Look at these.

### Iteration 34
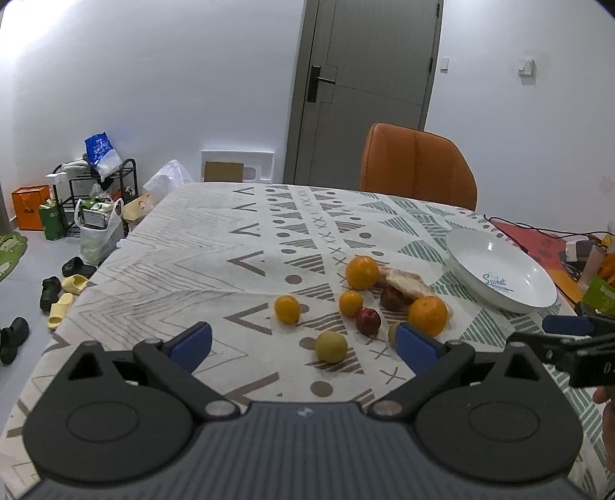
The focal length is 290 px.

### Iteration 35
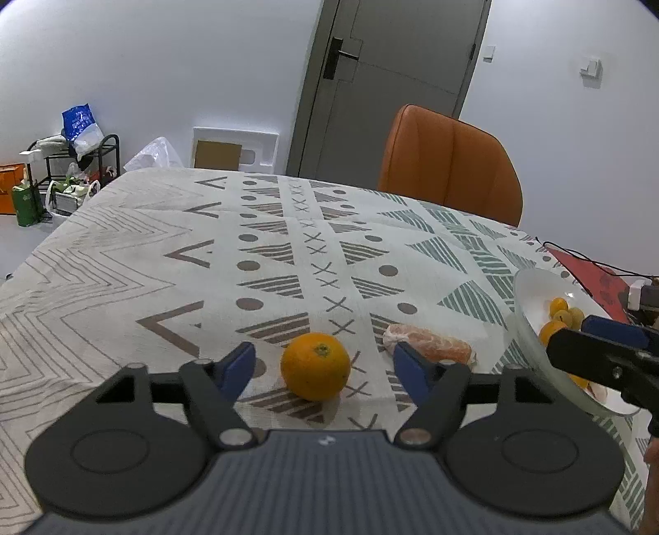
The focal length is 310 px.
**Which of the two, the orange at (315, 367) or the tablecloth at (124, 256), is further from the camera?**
The tablecloth.

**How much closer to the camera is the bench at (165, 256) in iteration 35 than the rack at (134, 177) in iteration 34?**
1377 millimeters.

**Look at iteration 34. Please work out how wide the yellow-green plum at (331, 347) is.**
Around 28 millimeters.

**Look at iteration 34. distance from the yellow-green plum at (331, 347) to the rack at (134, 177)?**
Around 1901 millimeters.

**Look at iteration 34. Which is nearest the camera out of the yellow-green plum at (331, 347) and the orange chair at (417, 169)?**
The yellow-green plum.

